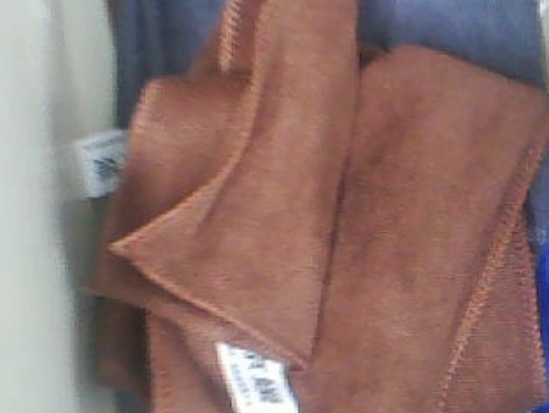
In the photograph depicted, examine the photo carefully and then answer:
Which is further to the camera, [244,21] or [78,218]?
[78,218]

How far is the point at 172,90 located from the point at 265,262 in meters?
0.068

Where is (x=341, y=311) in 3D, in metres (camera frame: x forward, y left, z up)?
(0.319, -0.024, -0.037)

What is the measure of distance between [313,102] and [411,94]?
47 millimetres

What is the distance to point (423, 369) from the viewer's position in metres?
0.319

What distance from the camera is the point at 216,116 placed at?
30.0 centimetres

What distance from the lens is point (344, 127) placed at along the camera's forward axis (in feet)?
1.056

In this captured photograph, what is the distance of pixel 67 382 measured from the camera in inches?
13.25

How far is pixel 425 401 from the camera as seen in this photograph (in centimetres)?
31.9

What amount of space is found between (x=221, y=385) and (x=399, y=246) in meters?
0.080

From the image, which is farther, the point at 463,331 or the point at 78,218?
the point at 78,218

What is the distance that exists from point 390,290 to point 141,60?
14.2 cm

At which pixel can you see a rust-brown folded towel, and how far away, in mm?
(332, 234), 324 mm

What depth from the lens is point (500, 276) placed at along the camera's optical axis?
32.9cm

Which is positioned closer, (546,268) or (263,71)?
(263,71)

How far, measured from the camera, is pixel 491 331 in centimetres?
32.6

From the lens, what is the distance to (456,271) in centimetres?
32.2

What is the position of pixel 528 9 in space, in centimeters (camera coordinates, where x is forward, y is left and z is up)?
(35.7, -10.3, 8.0)
